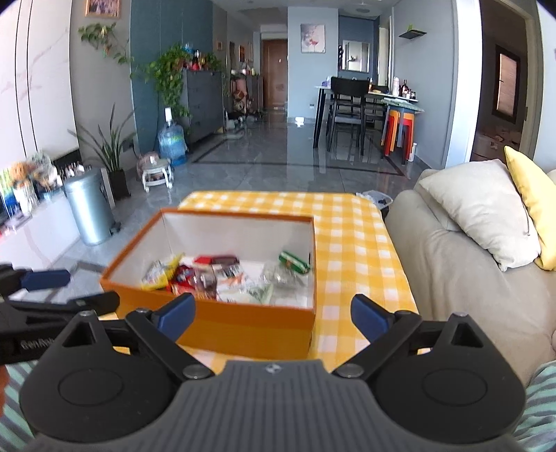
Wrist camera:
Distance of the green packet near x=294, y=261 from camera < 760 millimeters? Yes.
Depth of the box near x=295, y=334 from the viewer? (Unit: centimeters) 29.1 centimeters from the camera.
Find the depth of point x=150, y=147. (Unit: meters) The depth is 2.314 meters.
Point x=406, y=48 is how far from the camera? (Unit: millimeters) 2431 millimeters.
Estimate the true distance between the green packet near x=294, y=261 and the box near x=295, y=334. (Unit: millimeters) Looks like 155 millimeters.
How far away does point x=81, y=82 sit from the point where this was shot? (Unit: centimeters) Looks like 123.4 centimeters.
